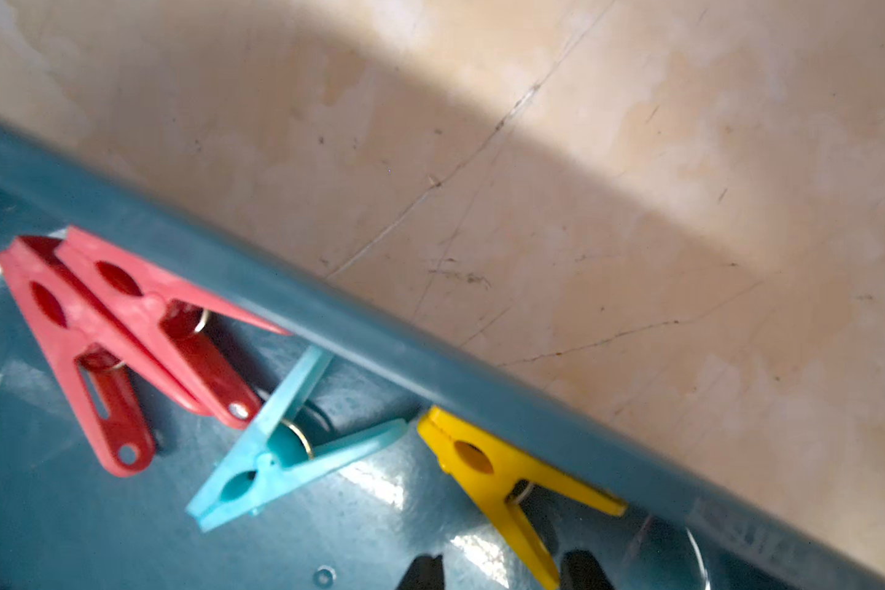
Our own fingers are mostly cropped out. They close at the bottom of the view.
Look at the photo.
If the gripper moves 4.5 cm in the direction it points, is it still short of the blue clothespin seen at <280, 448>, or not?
No
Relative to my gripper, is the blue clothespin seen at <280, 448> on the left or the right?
From what I can see, left.
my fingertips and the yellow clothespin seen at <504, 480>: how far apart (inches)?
approx 0.9 in
